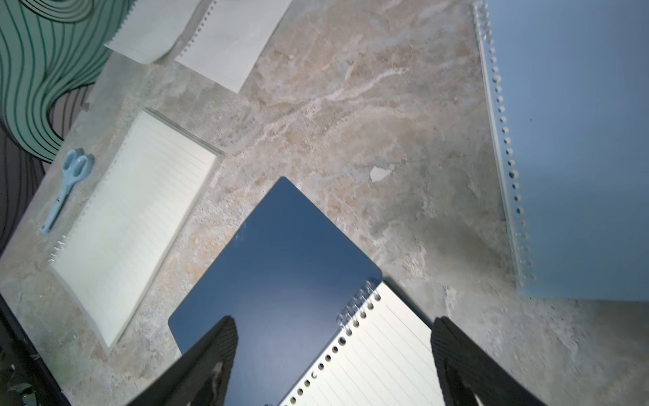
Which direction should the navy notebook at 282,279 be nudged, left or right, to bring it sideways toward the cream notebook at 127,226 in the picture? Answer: left
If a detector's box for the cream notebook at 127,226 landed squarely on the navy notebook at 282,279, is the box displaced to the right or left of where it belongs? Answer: right
